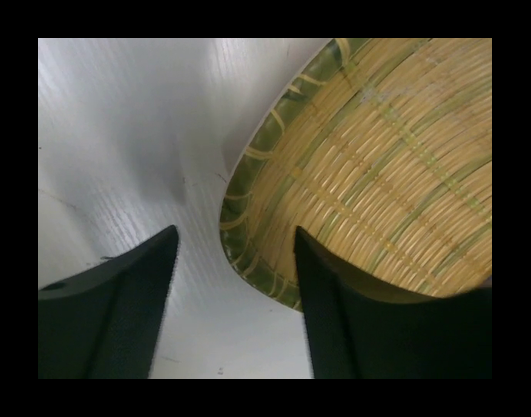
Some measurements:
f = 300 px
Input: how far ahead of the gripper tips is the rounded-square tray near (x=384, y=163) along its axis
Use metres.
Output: approximately 0.031 metres
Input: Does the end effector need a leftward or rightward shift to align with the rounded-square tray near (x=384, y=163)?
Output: right
